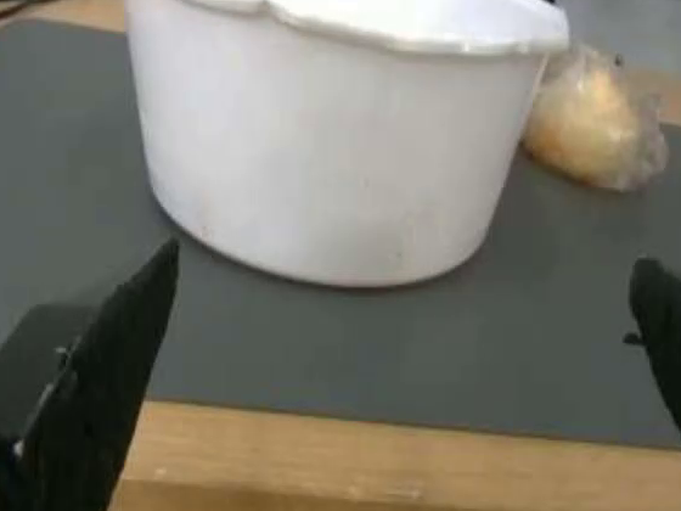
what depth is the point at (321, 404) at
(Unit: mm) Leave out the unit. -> 206
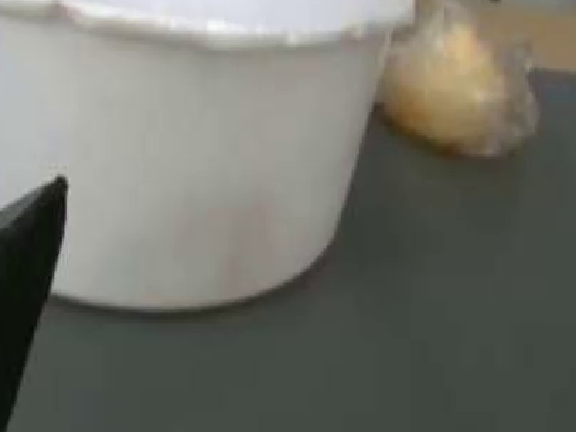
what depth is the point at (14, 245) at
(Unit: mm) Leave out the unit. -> 107
